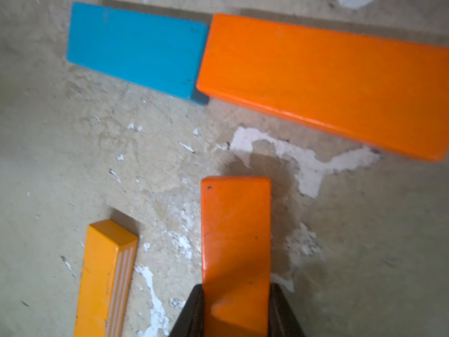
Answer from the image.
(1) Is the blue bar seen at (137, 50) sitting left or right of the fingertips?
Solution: left
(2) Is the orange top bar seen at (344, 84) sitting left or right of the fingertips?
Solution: right
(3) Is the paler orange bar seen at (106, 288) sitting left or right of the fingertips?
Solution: left
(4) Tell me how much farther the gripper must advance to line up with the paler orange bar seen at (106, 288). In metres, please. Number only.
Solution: 0.018
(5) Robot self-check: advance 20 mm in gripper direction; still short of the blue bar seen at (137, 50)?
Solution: yes
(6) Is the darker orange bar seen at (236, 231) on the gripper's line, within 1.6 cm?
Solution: no
